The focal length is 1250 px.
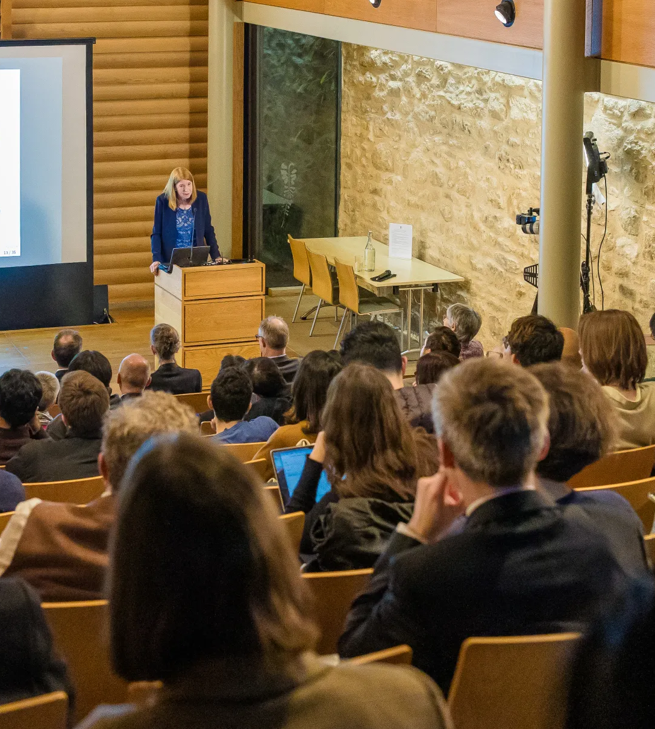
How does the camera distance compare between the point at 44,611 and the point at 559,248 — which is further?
the point at 559,248

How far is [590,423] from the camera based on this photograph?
109 inches

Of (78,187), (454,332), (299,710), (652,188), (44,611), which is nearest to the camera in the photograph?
(299,710)

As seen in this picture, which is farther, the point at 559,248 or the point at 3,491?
the point at 559,248

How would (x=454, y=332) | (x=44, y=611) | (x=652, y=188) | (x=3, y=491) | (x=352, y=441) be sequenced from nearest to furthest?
1. (x=44, y=611)
2. (x=352, y=441)
3. (x=3, y=491)
4. (x=454, y=332)
5. (x=652, y=188)

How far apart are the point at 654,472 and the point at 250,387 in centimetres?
174

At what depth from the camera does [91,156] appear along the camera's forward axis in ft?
33.4

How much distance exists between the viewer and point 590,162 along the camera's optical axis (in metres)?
7.37

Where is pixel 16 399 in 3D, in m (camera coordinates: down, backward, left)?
(0.14, -4.92, 1.23)

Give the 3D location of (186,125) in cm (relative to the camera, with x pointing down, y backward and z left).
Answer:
(-217, -1123, 128)

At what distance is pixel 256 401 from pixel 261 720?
4.30 m

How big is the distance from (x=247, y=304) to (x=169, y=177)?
1.81 m

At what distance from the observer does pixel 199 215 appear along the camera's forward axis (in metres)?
9.29

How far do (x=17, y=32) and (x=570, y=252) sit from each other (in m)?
5.75

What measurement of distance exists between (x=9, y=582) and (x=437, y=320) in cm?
813

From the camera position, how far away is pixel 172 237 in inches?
363

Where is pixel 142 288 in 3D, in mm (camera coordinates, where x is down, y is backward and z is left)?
(-691, -11359, 1691)

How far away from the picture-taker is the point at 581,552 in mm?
2157

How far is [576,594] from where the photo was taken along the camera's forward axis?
216 centimetres

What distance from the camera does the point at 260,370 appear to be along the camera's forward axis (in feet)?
18.1

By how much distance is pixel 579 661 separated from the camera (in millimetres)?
848

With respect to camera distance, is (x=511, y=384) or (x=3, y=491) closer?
(x=511, y=384)

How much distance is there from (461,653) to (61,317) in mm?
8745
